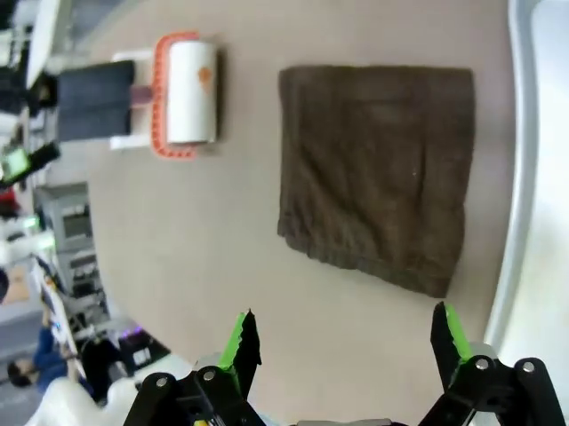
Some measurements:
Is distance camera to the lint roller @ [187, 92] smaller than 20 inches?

Yep.

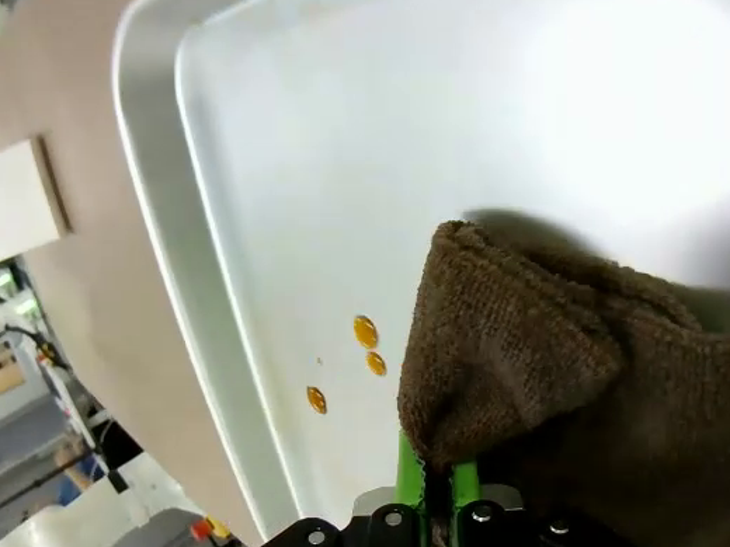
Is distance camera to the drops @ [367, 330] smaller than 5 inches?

Nope.

